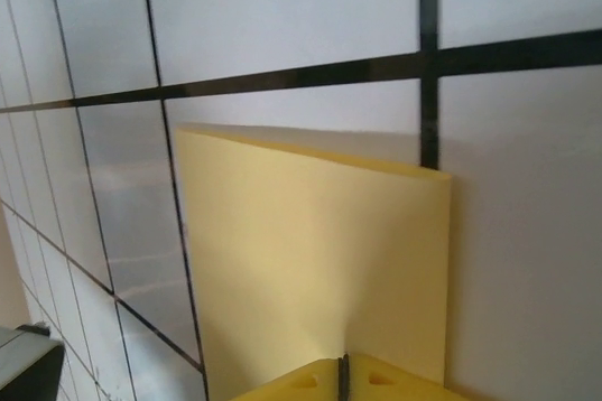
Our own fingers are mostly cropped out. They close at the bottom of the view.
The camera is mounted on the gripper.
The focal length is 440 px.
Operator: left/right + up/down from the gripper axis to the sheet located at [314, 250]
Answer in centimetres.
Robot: left 0.6 cm and up 2.4 cm
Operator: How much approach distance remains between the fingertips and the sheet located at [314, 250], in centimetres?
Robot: 1.4 cm
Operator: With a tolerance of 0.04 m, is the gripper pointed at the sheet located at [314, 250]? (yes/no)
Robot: yes
